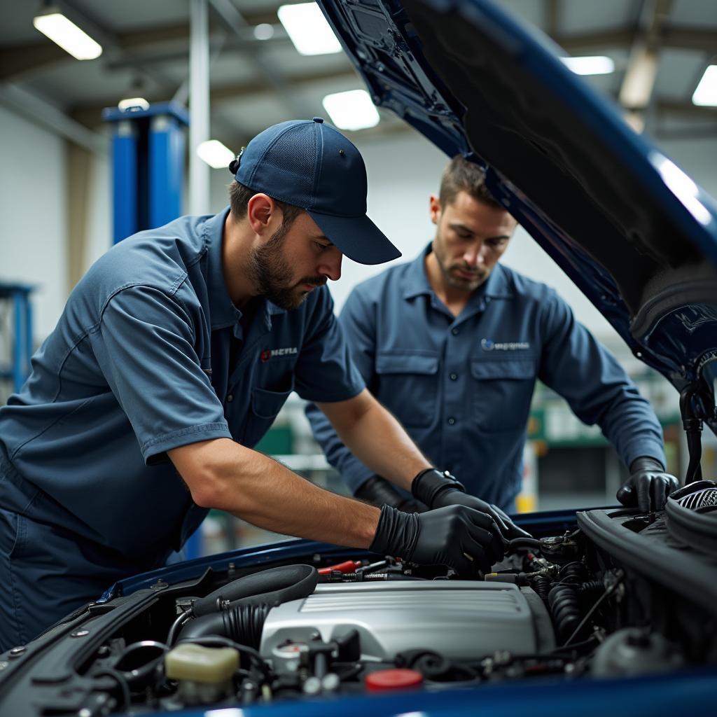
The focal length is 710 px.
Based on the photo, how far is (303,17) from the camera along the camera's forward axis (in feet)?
17.1

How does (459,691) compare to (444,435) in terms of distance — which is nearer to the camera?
(459,691)

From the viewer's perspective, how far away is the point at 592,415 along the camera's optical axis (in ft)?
6.92

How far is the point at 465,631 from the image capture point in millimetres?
931

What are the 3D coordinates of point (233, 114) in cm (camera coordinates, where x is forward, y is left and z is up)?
(782, 138, 270)

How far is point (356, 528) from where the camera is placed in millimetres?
1270

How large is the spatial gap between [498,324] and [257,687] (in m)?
1.58

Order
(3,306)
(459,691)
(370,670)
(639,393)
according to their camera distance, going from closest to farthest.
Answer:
(459,691), (370,670), (639,393), (3,306)

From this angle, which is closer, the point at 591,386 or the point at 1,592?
the point at 1,592

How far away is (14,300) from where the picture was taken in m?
6.05

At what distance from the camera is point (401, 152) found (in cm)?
824

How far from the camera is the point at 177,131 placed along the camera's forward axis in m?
3.03

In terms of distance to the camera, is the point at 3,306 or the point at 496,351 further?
the point at 3,306

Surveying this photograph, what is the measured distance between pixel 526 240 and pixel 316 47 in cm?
327

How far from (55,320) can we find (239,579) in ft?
25.1

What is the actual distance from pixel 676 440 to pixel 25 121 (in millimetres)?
7212

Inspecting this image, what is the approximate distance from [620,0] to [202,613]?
6313 mm

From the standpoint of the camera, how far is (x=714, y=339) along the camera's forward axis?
117 cm

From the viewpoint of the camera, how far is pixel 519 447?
225 cm

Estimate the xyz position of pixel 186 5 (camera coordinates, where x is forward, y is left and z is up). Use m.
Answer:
(5.80, 1.41, 2.89)

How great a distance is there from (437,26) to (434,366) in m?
1.34

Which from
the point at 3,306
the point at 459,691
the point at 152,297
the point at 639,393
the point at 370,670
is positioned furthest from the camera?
the point at 3,306

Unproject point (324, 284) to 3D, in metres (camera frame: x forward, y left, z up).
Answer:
(1.66, 0.08, 0.17)
